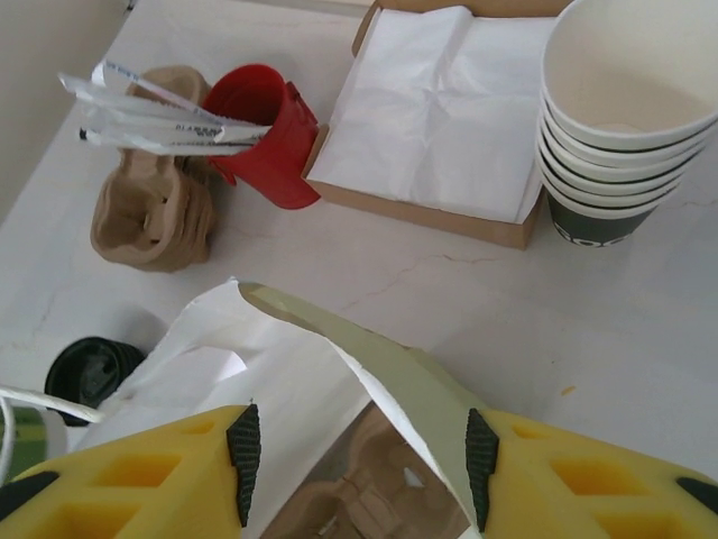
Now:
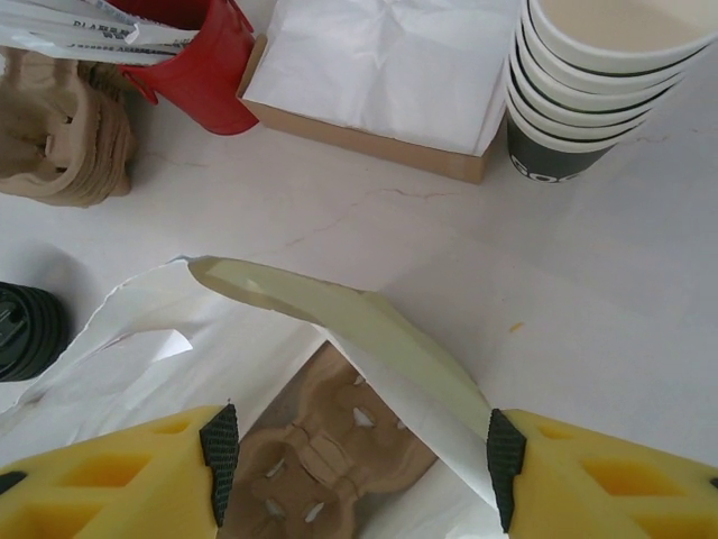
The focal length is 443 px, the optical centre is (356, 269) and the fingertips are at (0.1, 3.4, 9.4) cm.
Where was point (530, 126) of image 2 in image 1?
[564, 197]
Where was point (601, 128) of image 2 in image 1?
[632, 196]
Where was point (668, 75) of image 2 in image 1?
[686, 147]
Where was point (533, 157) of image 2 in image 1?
[573, 224]
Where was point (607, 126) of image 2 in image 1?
[637, 194]
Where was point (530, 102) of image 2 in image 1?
[561, 177]
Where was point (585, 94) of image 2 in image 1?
[608, 169]
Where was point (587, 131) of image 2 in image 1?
[618, 200]
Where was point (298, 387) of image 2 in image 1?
[349, 442]
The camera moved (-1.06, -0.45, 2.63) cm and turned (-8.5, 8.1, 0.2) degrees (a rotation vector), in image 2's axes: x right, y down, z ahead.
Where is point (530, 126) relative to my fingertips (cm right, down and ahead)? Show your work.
Match in image 1: (564, 197)
Lens distortion: small
Corrected for the turn = (564, 197) rotated by (8.5, -8.1, -0.2) degrees = (497, 133)
Disparity in x = 497 - 530 = -33 px
Pixels from centre = 497 - 356 = 141 px
Depth = (focal length * move right - pixels from centre * move ahead) / disparity = (443 * (-1.06) - 141 * 2.63) / (-33) = (-469.58 - 370.83) / (-33) = -840.41 / (-33) = 25.5 cm
Right of the camera = (x - centre x) * depth / focal length = (530 - 356) * 25.5 / 443 = 10.0 cm
Down from the camera = (y - centre y) * depth / focal length = (126 - 269) * 25.5 / 443 = -8.2 cm
Offset = (right, down, depth) - fingertips = (10.0, -8.2, 25.5) - (0.1, 3.4, 9.4) = (9.9, -11.6, 16.1) cm
Would closing now pinch that exact spot? no
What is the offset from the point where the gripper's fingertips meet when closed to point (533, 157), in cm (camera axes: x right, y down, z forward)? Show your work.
Match in image 1: (573, 224)
Lens distortion: small
Corrected for the turn = (573, 224) rotated by (8.5, -8.1, -0.2) degrees = (504, 160)
Disparity in x = 504 - 533 = -29 px
Pixels from centre = 504 - 356 = 148 px
Depth = (focal length * move right - pixels from centre * move ahead) / disparity = (443 * (-1.06) - 148 * 2.63) / (-29) = (-469.58 - 389.24) / (-29) = -858.82 / (-29) = 29.6 cm
Right of the camera = (x - centre x) * depth / focal length = (533 - 356) * 29.6 / 443 = 11.8 cm
Down from the camera = (y - centre y) * depth / focal length = (157 - 269) * 29.6 / 443 = -7.5 cm
Offset = (right, down, depth) - fingertips = (11.8, -7.5, 29.6) - (0.1, 3.4, 9.4) = (11.7, -10.9, 20.2) cm
Would closing now pinch that exact spot? no
